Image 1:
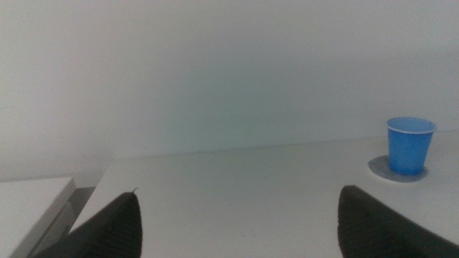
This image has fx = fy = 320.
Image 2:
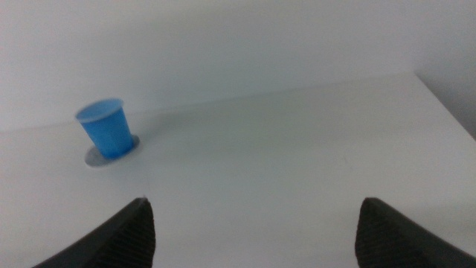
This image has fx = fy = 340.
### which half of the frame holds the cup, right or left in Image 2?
left

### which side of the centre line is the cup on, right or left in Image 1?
right

